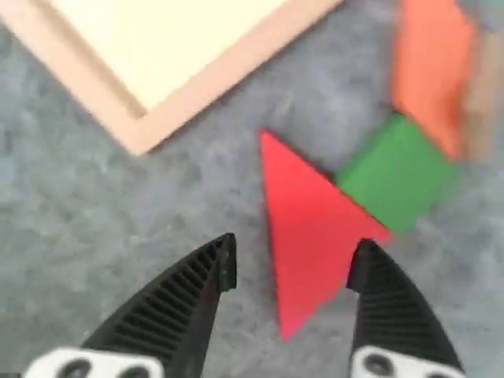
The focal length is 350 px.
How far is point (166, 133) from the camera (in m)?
0.125
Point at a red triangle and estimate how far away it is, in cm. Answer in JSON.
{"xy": [317, 224], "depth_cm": 14.5}
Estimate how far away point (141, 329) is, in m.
0.082
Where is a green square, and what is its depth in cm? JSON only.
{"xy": [399, 175], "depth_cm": 14.6}
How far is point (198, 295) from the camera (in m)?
0.098
